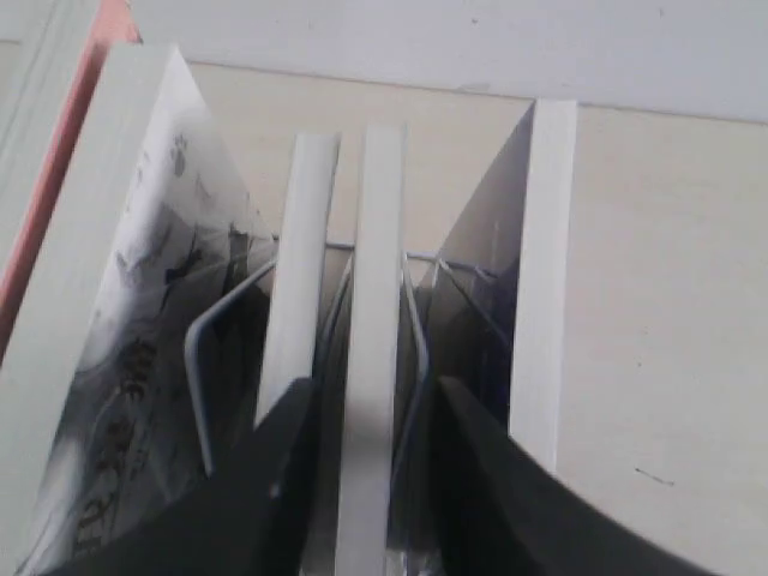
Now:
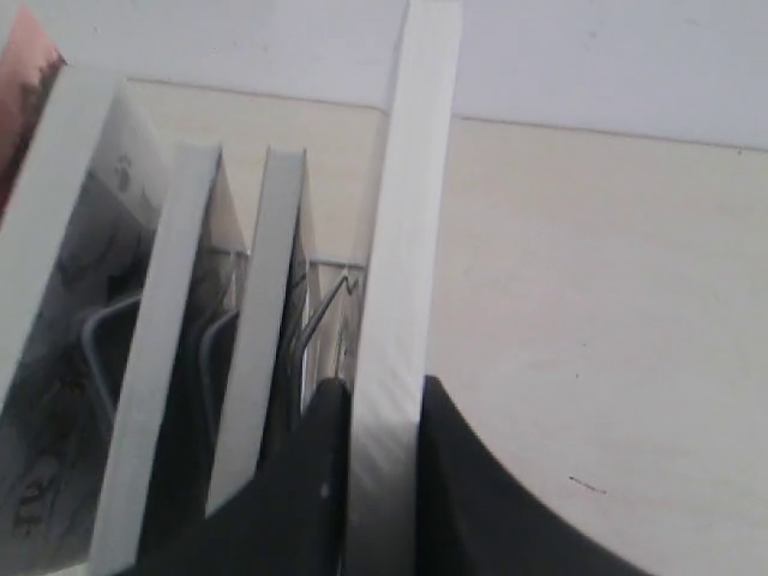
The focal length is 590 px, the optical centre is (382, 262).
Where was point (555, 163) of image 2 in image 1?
[607, 148]
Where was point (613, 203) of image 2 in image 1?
[669, 188]
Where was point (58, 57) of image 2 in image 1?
[137, 36]
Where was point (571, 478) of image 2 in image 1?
[637, 469]
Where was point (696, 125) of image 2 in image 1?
[752, 107]
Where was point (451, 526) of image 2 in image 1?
on the gripper
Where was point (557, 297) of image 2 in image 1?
[615, 285]
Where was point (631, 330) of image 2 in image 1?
[692, 318]
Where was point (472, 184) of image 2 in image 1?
hidden
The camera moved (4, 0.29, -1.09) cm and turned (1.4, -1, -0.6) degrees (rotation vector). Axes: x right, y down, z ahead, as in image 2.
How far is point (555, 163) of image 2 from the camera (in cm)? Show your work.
In image 1: (607, 148)
Lens distortion: small
With the camera's turn undone = (607, 148) rotated by (-1.4, 1, 0.6) degrees = (619, 165)
Parallax in x = 619 - 555 = 64 px
Pixels from centre = 619 - 382 = 237 px
Depth = (focal length * move right - pixels from centre * move ahead) / parallax = (590 * 4 - 237 * (-1.09)) / 64 = (2360 - (-258.33)) / 64 = 2618.33 / 64 = 40.9 cm
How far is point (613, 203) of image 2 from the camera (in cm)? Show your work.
In image 1: (669, 188)
Lens distortion: small
With the camera's turn undone = (669, 188) rotated by (-1.4, 1, 0.6) degrees = (682, 205)
Parallax in x = 682 - 613 = 69 px
Pixels from centre = 682 - 382 = 300 px
Depth = (focal length * move right - pixels from centre * move ahead) / parallax = (590 * 4 - 300 * (-1.09)) / 69 = (2360 - (-327)) / 69 = 2687 / 69 = 38.9 cm
